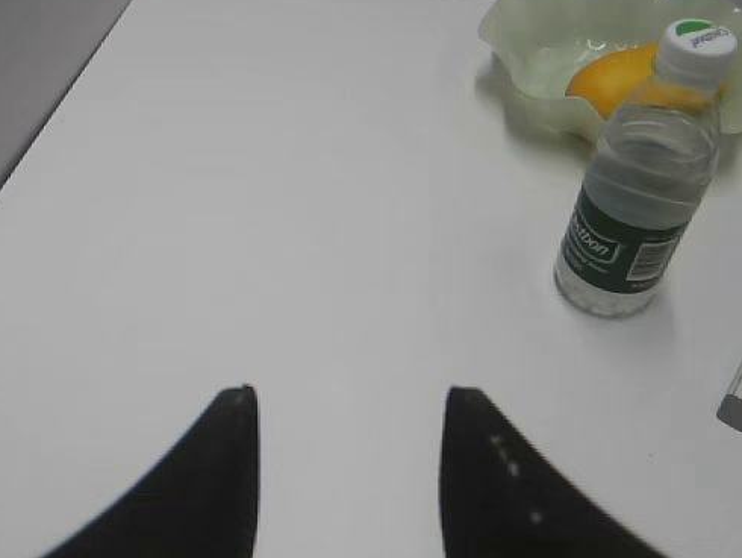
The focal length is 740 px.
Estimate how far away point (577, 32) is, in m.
0.63
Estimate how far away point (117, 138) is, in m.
0.55
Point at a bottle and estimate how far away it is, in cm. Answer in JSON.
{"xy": [653, 164], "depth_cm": 36.3}
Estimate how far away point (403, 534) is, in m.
0.35
